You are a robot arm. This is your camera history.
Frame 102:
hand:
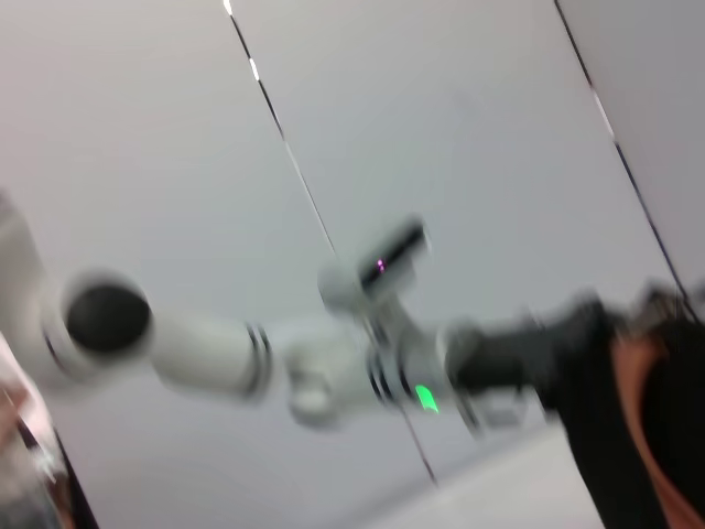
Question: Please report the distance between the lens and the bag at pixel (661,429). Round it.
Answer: 27 cm

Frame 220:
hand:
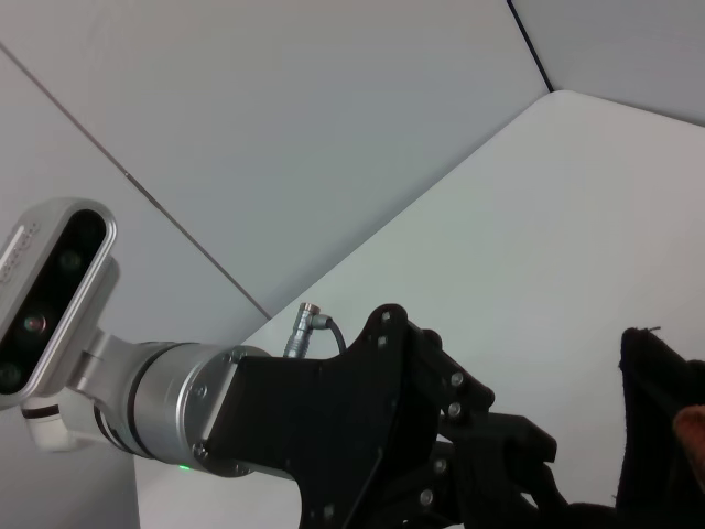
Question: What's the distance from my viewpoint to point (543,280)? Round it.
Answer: 55 cm

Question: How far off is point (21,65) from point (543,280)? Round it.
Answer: 48 cm

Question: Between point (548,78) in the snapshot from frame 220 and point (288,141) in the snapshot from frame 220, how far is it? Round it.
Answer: 31 cm

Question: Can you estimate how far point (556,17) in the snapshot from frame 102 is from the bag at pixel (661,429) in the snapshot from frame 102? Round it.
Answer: 79 cm

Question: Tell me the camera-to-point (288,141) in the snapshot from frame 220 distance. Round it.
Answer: 69 cm

